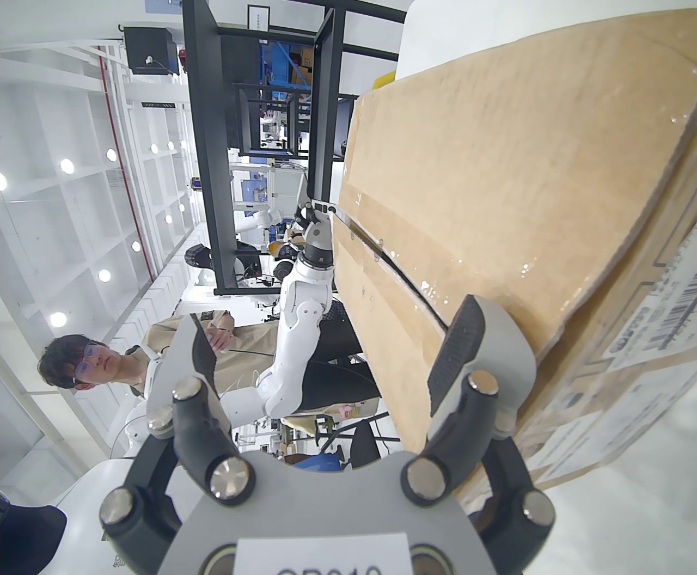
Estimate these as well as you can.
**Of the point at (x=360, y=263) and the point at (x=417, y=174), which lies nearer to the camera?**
The point at (x=417, y=174)

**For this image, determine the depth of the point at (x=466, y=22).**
Approximately 32.2 cm

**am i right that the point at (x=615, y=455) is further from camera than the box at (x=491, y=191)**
Yes

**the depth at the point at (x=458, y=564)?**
Approximately 4.4 cm

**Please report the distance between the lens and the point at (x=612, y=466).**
Approximately 18.4 cm

